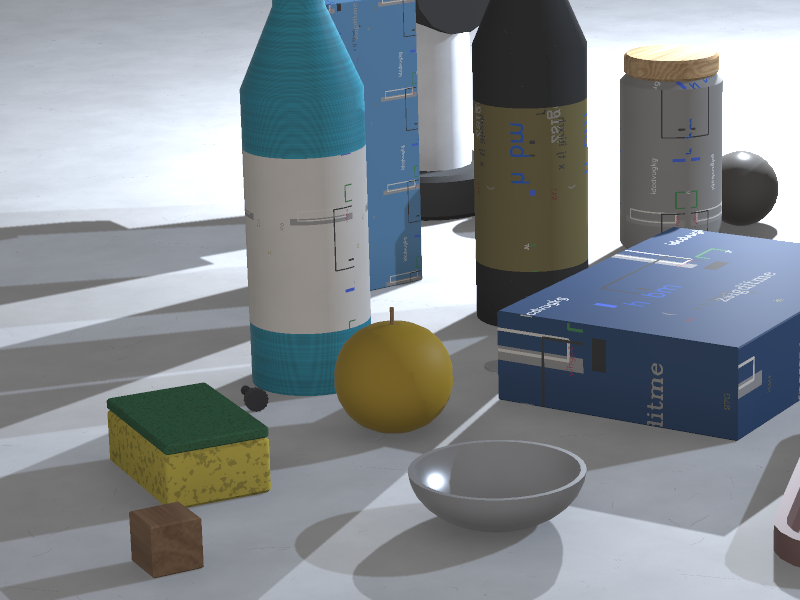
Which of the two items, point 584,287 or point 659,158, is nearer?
point 584,287

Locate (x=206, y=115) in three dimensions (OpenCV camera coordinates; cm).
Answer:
(-18.0, -17.2, 242.7)

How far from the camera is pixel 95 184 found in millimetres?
2170

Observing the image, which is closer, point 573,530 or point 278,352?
point 573,530

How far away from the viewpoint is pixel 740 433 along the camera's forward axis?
1.508 m

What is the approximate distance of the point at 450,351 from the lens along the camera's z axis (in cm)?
169.1

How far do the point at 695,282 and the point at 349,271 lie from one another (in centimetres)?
21.7

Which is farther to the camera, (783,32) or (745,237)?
(783,32)

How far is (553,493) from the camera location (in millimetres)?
1353

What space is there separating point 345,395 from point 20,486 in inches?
7.68

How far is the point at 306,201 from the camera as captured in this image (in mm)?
1575

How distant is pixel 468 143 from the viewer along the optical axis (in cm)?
204.6

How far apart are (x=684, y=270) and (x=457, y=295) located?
217 millimetres

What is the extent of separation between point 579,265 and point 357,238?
0.201 m

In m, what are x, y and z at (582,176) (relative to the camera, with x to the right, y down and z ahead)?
(0.121, -0.082, 1.724)

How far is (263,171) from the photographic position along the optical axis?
5.178 feet

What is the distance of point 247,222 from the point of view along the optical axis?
1605 mm

